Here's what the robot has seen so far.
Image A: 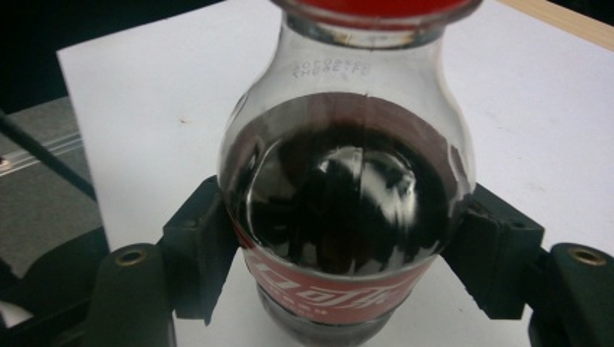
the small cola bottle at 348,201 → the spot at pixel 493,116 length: 25.7 cm
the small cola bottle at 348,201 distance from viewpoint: 6.8 cm
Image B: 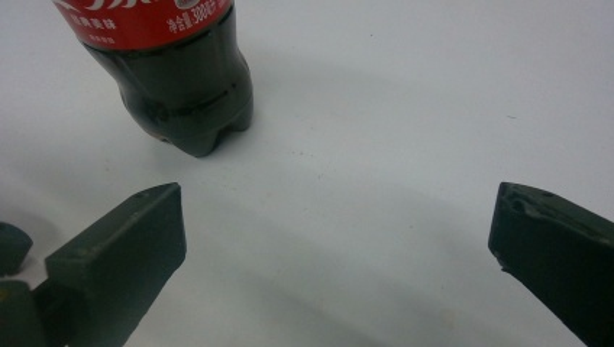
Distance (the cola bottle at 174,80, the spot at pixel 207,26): 2.3 cm
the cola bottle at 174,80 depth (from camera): 11.8 cm
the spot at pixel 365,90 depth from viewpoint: 19.3 cm
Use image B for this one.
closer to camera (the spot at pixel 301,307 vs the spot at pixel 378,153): The spot at pixel 301,307
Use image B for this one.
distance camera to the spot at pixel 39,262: 13.5 cm
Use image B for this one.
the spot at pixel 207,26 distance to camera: 11.1 cm
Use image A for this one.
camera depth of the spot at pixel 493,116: 26.9 cm
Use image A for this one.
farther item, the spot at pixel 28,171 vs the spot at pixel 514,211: The spot at pixel 28,171
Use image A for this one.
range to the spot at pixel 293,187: 7.0 cm
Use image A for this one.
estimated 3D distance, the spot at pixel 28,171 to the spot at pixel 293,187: 144.4 cm
